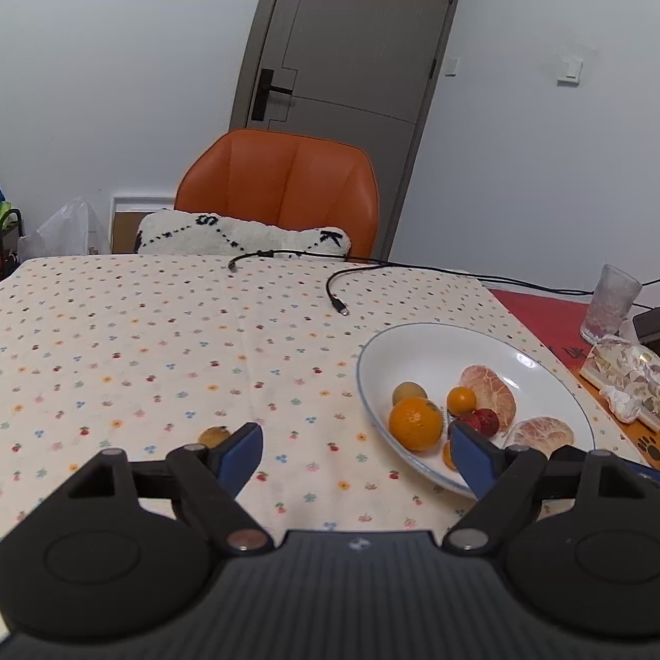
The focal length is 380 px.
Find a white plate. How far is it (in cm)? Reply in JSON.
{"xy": [431, 356], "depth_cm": 34.4}
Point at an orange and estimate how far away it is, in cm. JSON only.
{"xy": [417, 420], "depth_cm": 24.0}
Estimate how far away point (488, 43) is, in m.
1.10
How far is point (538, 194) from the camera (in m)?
1.01
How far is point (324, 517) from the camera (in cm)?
20.4
